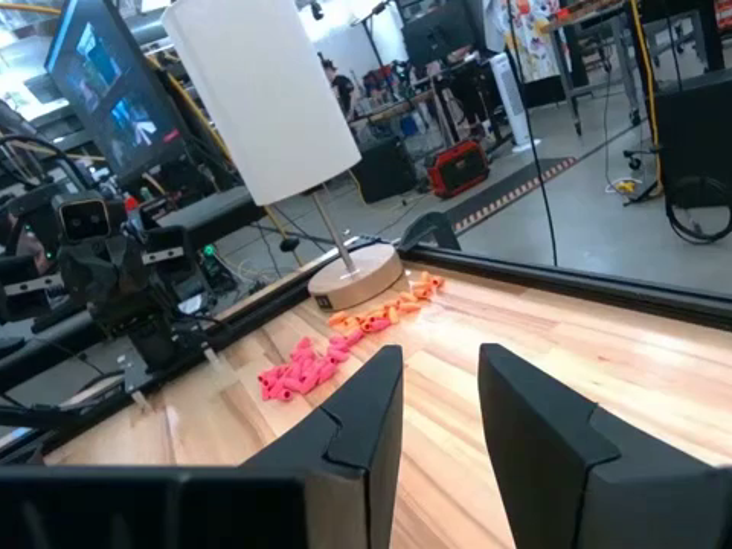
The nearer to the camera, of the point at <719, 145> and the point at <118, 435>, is the point at <118, 435>.
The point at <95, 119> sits 53.4 inches from the camera.
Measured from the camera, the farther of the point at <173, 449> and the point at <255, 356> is the point at <255, 356>.
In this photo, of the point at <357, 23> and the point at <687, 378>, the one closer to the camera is the point at <687, 378>.
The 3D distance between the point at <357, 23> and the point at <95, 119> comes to 161.4 inches.
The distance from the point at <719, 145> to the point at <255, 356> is 85.5 inches.
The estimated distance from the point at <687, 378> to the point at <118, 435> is 24.4 inches.
